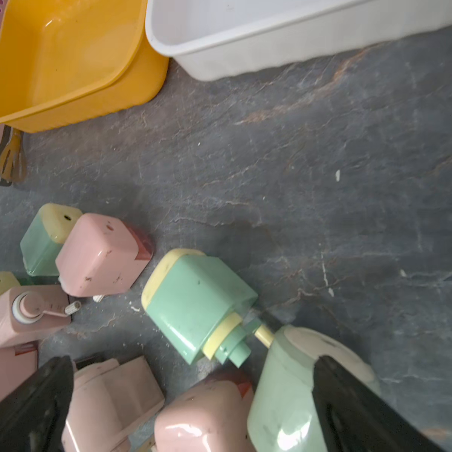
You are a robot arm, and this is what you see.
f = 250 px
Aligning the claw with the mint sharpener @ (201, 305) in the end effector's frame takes 0.6 centimetres to the right and 3.4 centimetres down.
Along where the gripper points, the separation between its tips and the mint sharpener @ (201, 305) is 6.8 centimetres.
